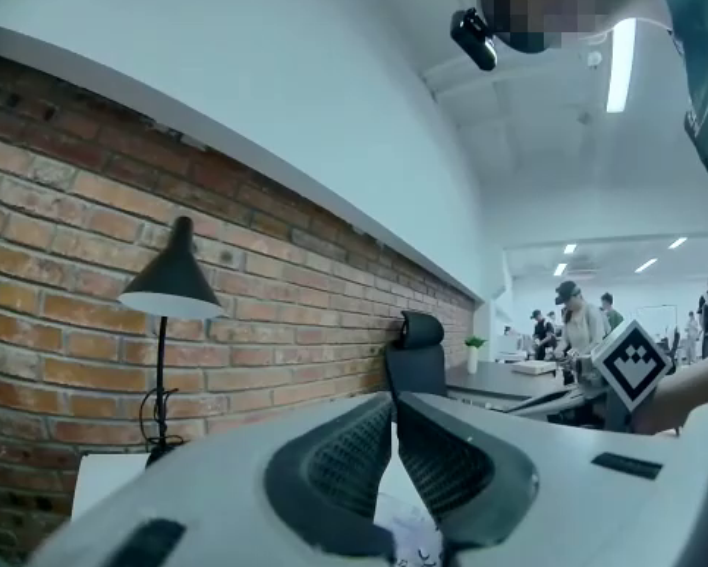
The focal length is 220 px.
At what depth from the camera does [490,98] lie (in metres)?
1.43

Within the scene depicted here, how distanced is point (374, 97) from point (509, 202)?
8.027 ft

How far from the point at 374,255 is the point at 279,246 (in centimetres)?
45.4

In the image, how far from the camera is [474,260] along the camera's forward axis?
191.7 centimetres

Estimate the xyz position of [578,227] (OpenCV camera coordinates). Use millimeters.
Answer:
(2480, -649, 1683)

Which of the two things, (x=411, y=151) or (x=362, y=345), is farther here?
(x=411, y=151)

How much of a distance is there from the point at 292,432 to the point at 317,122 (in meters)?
0.71

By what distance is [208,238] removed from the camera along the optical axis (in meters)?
0.49

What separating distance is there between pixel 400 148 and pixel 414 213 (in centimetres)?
31.2

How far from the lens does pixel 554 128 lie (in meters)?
1.47

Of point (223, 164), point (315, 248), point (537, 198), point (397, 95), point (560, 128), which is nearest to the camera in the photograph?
point (223, 164)

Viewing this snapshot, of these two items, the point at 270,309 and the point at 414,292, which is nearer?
the point at 270,309

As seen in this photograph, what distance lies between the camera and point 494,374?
4.516 ft

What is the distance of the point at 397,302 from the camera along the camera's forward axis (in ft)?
3.58

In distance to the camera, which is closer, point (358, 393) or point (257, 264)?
point (257, 264)

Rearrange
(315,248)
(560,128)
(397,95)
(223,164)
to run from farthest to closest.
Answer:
(560,128) → (397,95) → (315,248) → (223,164)

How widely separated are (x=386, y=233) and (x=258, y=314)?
535 millimetres

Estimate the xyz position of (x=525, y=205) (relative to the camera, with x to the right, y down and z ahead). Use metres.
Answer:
(2.090, -0.989, 2.152)

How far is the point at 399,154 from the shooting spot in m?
0.90

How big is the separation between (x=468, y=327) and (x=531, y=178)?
213.9cm

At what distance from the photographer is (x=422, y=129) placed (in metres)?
1.14

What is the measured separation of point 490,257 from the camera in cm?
235.2

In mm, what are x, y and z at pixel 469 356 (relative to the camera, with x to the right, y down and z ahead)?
(861, 563, 1472)
